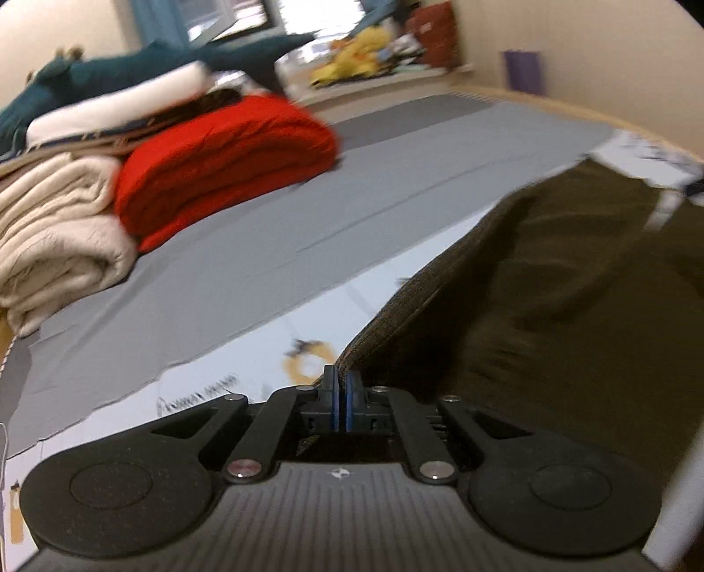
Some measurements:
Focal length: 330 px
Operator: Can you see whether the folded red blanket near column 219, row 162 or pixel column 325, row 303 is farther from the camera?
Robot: The folded red blanket near column 219, row 162
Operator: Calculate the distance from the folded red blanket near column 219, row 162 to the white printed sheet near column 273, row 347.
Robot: Approx. 47.3 centimetres
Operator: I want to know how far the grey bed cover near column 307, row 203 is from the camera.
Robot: Approx. 67.9 centimetres
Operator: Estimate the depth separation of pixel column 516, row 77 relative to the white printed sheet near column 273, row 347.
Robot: Approx. 68.8 centimetres
